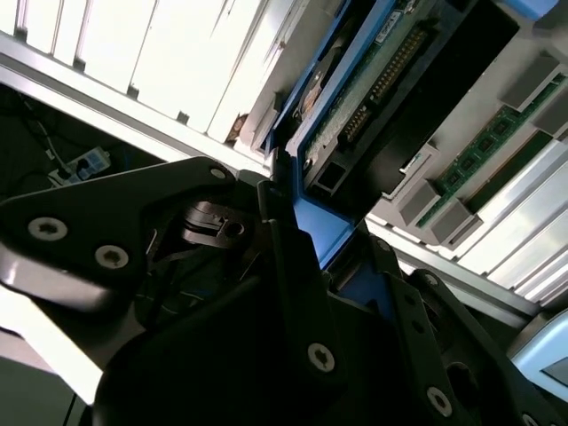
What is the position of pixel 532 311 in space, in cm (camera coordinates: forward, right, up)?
(37.4, 27.0, -10.8)

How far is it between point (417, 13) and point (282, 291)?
92 mm

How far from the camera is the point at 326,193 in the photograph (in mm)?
126

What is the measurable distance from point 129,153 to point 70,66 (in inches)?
40.08

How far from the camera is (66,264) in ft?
0.20

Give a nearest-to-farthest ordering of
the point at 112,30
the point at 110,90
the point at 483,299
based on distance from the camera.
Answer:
the point at 112,30
the point at 110,90
the point at 483,299

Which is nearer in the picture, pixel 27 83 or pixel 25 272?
pixel 25 272

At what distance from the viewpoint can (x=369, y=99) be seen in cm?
11.4

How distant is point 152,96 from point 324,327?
0.25m

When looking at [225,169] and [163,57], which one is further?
[163,57]

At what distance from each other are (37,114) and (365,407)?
137.1 centimetres

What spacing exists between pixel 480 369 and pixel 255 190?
8.4cm

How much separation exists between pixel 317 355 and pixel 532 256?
358 mm

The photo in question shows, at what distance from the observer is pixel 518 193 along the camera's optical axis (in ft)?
0.98

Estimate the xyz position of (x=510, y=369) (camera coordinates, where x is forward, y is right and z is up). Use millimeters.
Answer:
(92, 60, -42)

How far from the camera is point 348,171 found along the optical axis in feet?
0.40

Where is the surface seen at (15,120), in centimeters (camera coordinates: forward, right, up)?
(112.7, -86.8, 29.5)

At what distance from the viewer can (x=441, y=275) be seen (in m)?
0.35

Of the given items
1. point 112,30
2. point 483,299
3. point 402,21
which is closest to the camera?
point 402,21

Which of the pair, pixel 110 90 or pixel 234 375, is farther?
pixel 110 90

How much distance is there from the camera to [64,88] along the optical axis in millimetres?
262

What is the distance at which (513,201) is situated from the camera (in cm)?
30.4

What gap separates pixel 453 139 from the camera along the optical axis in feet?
0.89
